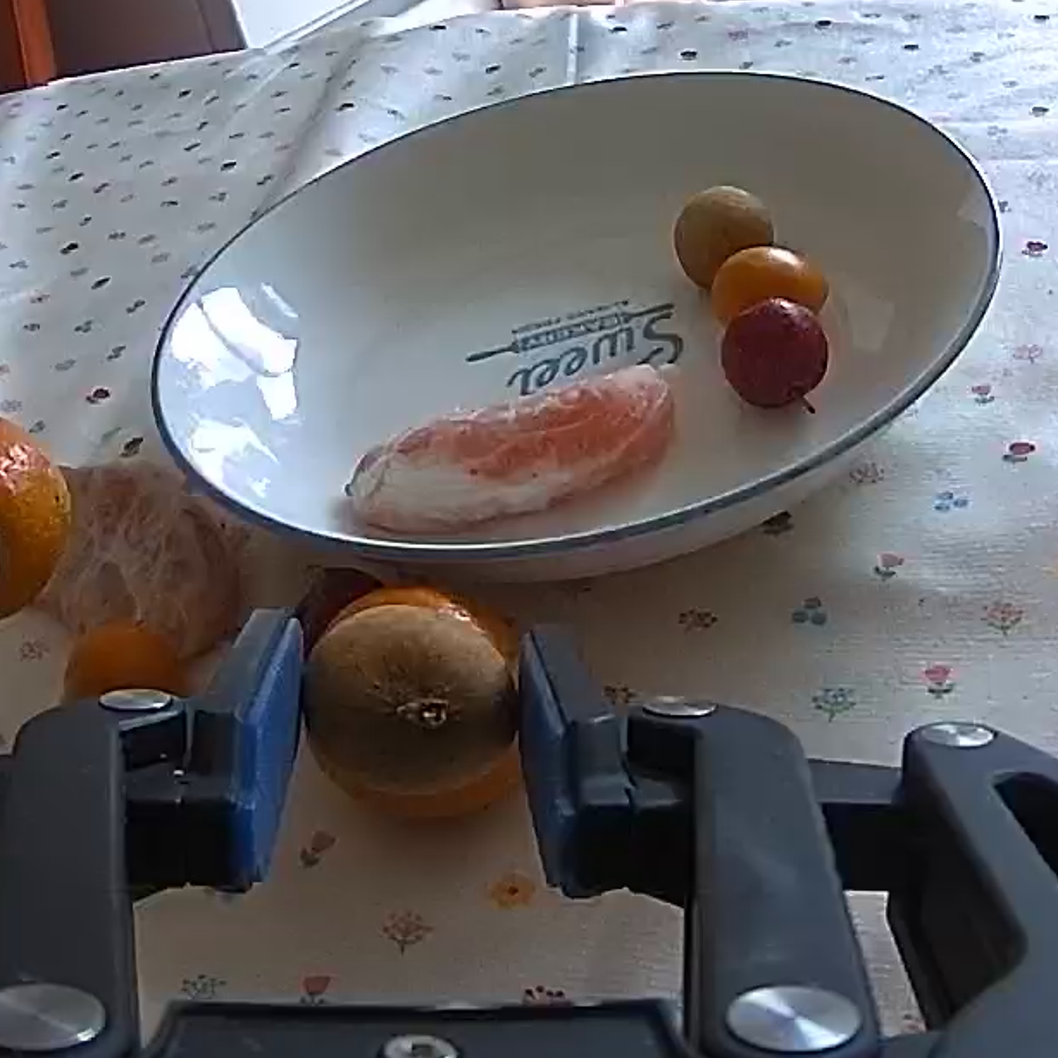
<question>Tell me the distance from the viewpoint to the red fruit seen at (777, 347). (Unit: inches) No need to be exact. Number only.</question>
<answer>11</answer>
<question>need width of the red fruit seen at (777, 347)
(Unit: inches) No need to be exact. Number only.</question>
<answer>1</answer>
<question>i need the depth for the white bowl
(Unit: inches) No need to be exact. Number only.</question>
<answer>15</answer>
<question>Distance, the red fruit seen at (777, 347) to the white bowl seen at (490, 254)? (Unit: inches) No need to be exact. Number only.</question>
<answer>5</answer>
